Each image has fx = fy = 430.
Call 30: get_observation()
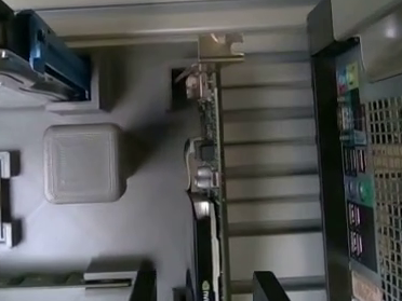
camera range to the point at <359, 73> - 25.4 centimetres.
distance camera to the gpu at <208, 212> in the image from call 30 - 22.2 centimetres.
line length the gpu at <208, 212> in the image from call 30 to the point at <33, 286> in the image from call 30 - 13.0 centimetres.
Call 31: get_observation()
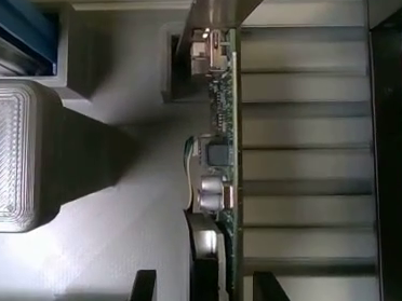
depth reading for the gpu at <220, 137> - 14.7 centimetres.
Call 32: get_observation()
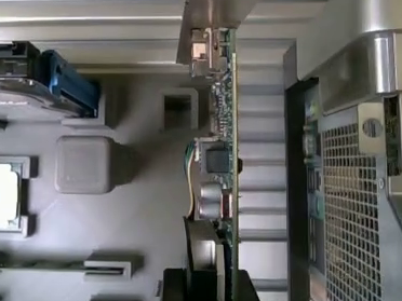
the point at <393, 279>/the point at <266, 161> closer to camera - The point at <393, 279>.
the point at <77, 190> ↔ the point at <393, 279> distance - 15.2 centimetres.
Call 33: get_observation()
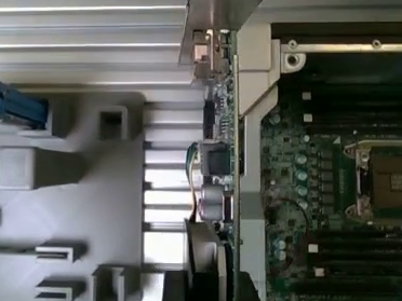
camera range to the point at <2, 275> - 41.2 centimetres.
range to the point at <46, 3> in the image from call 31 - 17.8 centimetres.
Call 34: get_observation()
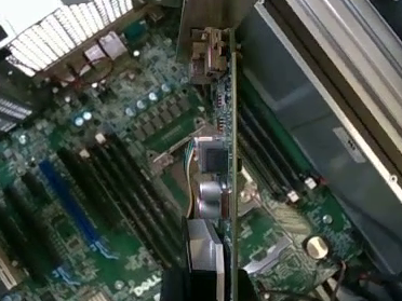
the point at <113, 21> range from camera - 37.7 centimetres.
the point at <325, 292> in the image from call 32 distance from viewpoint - 30.4 centimetres.
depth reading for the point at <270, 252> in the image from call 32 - 35.6 centimetres.
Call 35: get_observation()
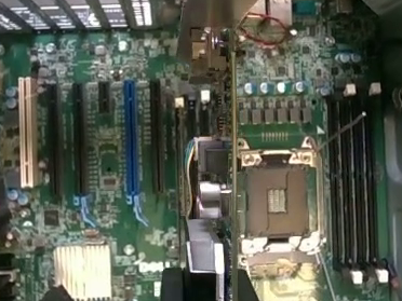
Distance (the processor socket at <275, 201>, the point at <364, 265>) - 8.6 centimetres.
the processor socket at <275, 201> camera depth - 35.3 centimetres.
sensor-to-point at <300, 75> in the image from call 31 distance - 22.4 centimetres.
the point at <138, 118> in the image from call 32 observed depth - 35.2 centimetres.
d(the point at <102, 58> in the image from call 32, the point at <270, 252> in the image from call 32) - 21.5 centimetres.
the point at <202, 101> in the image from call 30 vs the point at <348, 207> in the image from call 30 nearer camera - The point at <202, 101> in the image from call 30.
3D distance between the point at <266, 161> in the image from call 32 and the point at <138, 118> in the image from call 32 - 11.2 centimetres.
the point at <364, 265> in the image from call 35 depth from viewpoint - 35.2 centimetres.
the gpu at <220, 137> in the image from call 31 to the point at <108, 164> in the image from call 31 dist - 7.5 centimetres.
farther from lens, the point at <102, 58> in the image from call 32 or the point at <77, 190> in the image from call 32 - The point at <102, 58> in the image from call 32.
